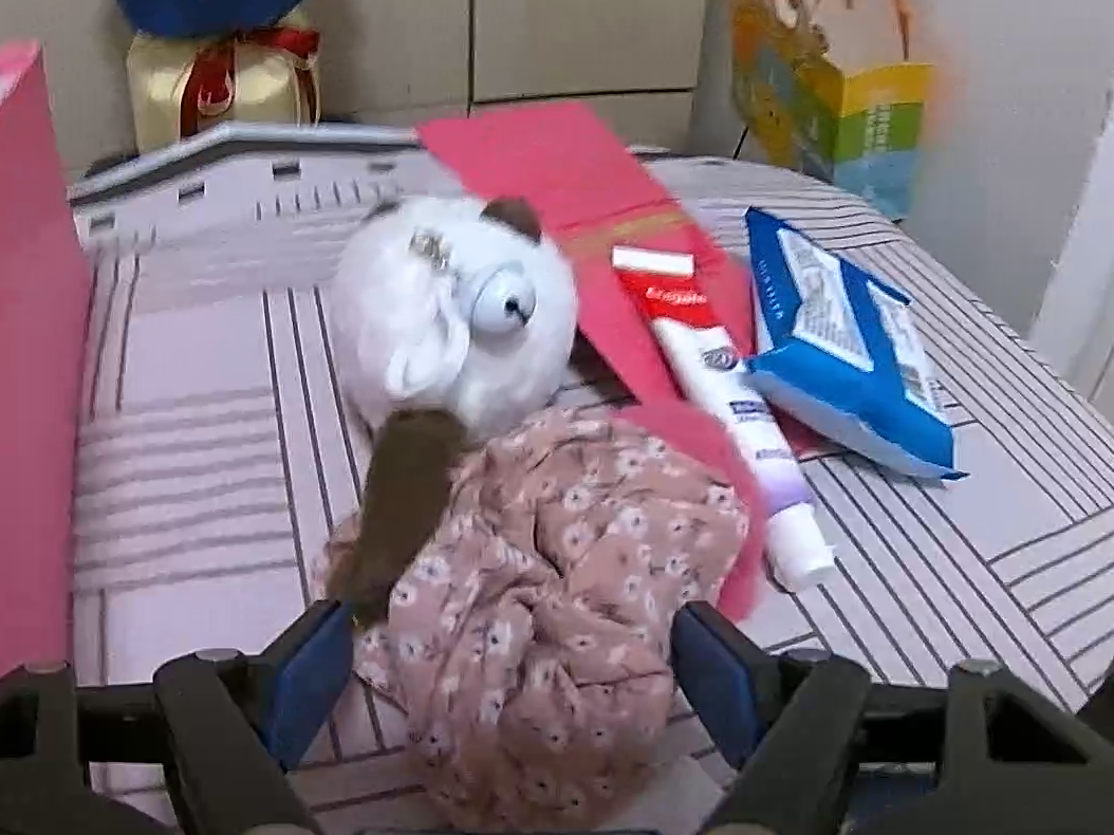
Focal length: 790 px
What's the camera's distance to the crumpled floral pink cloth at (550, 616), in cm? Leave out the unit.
13.8
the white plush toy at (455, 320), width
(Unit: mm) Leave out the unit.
68
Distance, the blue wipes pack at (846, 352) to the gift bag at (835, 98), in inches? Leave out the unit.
20.0
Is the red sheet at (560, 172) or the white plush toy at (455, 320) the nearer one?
white plush toy
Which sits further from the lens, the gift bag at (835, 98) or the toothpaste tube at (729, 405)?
gift bag
